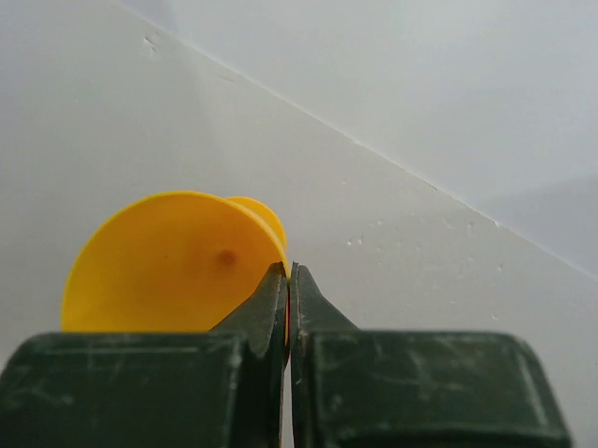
Distance of the surface at <79, 329> from the lens?
1: 12.8 cm 2: 24.8 cm
-> 1
How far does the surface at <111, 269> lie from the point of view of this shot?
1: 37.5 cm 2: 22.7 cm 3: 8.3 cm 4: 13.7 cm
-> 4
Of the two, the surface at <281, 330> and the surface at <297, 81>, which is closest to the camera?
1: the surface at <281, 330> 2: the surface at <297, 81>
-> 1
What is the distance between the camera and the surface at <512, 227>?
1: 102.8 cm 2: 219.1 cm 3: 466.9 cm 4: 48.3 cm
-> 4
Work out which of the surface at <313, 301> and the surface at <472, 246> is closer to the camera.
1: the surface at <472, 246> 2: the surface at <313, 301>
-> 2
